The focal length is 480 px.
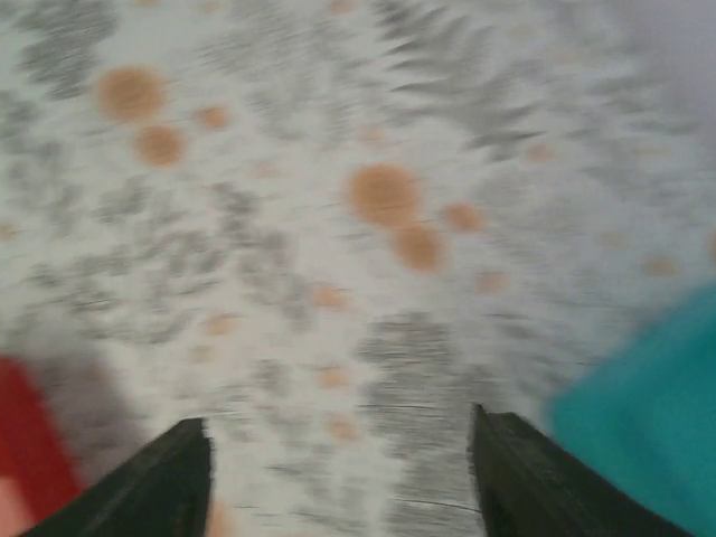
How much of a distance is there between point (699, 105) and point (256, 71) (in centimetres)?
34.0

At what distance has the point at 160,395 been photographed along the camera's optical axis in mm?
249

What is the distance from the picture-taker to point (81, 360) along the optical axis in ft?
0.808

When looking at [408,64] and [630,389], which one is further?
[408,64]

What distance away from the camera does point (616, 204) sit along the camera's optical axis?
0.346 meters

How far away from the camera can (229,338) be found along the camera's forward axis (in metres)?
0.265

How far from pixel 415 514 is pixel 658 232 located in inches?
10.09

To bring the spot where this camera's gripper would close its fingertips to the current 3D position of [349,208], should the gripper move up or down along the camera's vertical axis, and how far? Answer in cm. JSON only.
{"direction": "up", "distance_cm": 7.2}

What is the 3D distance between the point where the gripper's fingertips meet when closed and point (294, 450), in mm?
174

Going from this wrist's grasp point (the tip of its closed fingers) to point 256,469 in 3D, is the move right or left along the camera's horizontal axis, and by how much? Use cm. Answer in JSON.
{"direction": "left", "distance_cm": 5.2}

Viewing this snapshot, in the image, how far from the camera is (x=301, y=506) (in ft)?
0.809

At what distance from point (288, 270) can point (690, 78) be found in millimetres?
349

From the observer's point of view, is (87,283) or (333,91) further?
(333,91)

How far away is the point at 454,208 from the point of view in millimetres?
318

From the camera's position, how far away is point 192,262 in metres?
0.273

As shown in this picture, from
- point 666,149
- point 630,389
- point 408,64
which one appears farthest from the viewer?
point 666,149

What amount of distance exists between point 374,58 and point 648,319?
0.258 metres

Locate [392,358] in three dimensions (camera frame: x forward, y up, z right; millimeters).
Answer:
(280, -52, 19)

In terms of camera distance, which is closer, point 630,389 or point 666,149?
point 630,389

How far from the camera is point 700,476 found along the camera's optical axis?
0.292 m

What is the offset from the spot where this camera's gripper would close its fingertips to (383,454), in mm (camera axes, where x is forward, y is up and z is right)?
(167, -67, 15)

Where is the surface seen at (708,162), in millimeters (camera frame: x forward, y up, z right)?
(376, 81, 269)

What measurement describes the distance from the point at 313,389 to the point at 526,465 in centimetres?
20.1

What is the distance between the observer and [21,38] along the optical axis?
0.963ft

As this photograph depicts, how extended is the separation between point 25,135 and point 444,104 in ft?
0.883

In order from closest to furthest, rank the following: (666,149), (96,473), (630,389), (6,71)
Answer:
(96,473) → (630,389) → (6,71) → (666,149)

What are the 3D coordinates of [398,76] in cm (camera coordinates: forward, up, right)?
(34.2, 13.6, 2.8)
